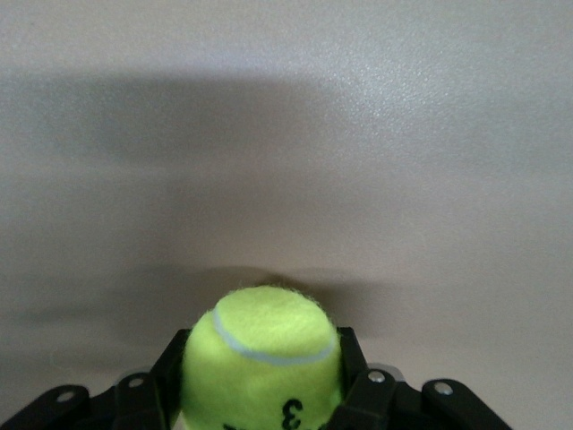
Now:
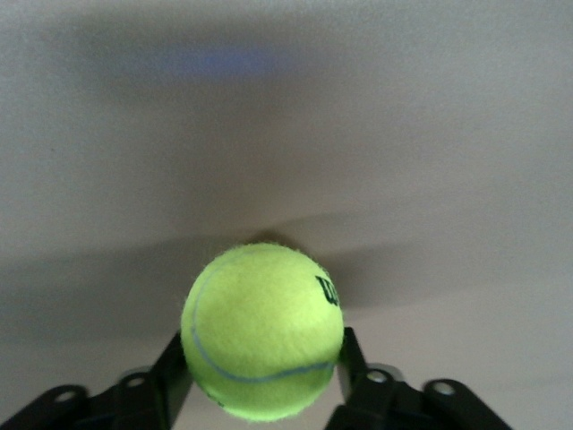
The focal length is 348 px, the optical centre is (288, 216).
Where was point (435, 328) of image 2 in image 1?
out of view
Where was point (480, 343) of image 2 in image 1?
out of view
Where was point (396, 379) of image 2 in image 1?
on the gripper
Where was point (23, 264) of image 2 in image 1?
out of view
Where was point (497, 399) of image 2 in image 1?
out of view
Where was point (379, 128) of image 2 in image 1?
out of view
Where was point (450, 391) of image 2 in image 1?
on the gripper
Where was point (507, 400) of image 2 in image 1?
out of view
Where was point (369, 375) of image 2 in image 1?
on the gripper
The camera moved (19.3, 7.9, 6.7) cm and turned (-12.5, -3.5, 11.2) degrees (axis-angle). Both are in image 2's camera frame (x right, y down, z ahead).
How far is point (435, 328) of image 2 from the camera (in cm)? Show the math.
Match in image 1: out of view, so can't triangulate
Estimated depth ≈ 19.9 cm
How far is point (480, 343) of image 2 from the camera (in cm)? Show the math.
Match in image 1: out of view, so can't triangulate
Estimated depth ≈ 20.7 cm
